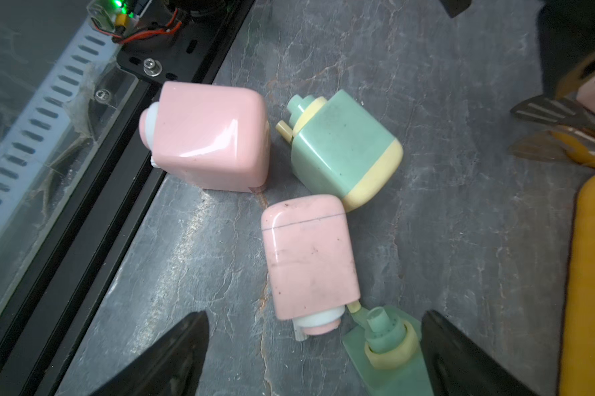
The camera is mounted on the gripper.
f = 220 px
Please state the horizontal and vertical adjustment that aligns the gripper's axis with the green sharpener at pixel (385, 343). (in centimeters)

4.3 centimeters to the right; 5.1 centimeters down

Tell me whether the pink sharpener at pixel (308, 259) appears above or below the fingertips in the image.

above

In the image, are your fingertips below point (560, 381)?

no

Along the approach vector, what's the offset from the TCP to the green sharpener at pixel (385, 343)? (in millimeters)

~24 millimeters

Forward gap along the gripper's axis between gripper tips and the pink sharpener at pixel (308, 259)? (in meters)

~0.038 meters

